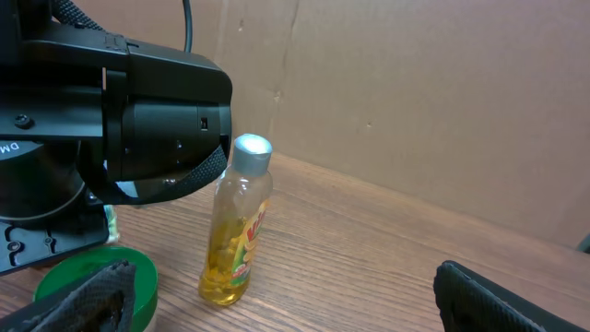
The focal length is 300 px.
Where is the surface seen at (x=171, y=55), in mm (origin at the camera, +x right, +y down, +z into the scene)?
(-60, -54, 148)

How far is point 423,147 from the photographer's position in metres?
0.583

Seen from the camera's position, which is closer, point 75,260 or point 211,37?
point 75,260

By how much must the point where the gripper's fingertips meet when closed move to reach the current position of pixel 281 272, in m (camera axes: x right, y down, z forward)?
(-0.012, 0.090, 0.251)

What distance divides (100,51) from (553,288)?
631 millimetres

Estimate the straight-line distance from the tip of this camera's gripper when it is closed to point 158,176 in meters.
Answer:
0.095

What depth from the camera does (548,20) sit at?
470 millimetres

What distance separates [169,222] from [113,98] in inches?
10.61

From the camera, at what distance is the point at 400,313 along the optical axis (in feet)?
1.098

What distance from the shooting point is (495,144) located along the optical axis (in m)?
0.552

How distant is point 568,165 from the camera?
1.770 ft

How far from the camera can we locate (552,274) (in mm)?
491

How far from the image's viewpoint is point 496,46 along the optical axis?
49.6cm

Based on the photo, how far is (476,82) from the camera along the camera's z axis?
52.2cm

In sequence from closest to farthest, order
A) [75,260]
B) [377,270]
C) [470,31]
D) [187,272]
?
1. [75,260]
2. [187,272]
3. [377,270]
4. [470,31]

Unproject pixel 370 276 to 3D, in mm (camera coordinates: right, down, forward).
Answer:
(98, 141, 377)

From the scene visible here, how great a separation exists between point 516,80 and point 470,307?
22.73 inches

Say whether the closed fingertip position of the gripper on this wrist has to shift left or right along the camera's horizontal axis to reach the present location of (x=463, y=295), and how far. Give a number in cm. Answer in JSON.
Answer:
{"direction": "right", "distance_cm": 4.6}

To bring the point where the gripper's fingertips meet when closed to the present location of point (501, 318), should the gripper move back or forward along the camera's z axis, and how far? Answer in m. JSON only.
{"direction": "back", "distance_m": 0.028}

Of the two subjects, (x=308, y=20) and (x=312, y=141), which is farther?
(x=312, y=141)

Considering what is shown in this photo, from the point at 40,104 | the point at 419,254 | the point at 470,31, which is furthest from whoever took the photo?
the point at 470,31

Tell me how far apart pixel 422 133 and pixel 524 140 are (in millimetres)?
176

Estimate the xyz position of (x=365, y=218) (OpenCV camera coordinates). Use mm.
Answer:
(123, 90, 501)

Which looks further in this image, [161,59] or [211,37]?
[211,37]

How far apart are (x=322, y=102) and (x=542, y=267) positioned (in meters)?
0.480

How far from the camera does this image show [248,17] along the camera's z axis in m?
0.566

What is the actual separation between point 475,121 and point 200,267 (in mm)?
525
